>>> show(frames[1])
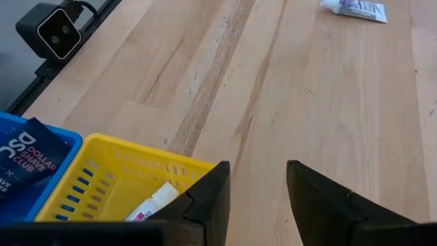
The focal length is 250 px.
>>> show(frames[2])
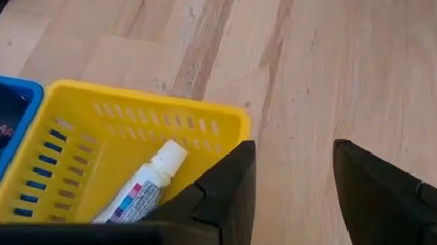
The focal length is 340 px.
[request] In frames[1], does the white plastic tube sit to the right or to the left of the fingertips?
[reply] right
